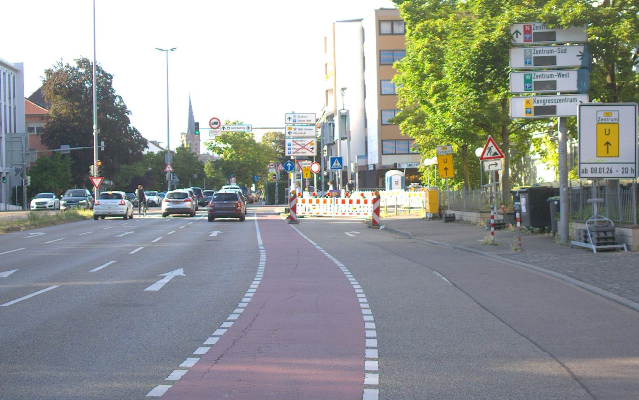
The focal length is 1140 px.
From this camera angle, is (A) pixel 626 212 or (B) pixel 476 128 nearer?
(A) pixel 626 212

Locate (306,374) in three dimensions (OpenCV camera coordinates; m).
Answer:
(-0.09, 1.46, 9.40)

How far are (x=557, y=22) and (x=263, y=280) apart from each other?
37.9 ft

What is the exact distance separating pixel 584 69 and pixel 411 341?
72.8 ft

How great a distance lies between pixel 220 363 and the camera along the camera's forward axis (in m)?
9.95

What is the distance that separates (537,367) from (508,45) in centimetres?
1742

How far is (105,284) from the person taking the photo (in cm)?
1785

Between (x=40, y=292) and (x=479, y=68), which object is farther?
(x=479, y=68)

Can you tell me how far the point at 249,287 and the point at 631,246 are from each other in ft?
32.3

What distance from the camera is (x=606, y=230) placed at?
23636 millimetres

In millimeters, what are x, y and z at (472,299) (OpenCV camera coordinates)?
(2120, 1406, 15627)

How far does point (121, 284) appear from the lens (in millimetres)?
17880

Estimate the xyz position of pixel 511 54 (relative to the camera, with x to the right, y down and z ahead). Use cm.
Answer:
(469, -340, 2760)

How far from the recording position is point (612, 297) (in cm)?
1584

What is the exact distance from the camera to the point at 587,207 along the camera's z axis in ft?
91.6

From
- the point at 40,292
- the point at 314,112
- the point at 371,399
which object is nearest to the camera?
the point at 371,399

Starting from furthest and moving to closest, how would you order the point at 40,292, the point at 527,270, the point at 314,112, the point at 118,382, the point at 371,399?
1. the point at 314,112
2. the point at 527,270
3. the point at 40,292
4. the point at 118,382
5. the point at 371,399

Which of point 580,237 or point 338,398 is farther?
point 580,237

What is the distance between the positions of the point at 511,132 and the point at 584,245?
16905mm

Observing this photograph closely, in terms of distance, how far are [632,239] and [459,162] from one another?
2047 cm

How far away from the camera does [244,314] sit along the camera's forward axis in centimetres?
1369

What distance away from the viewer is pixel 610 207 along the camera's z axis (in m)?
27.7

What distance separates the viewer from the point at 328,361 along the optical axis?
398 inches
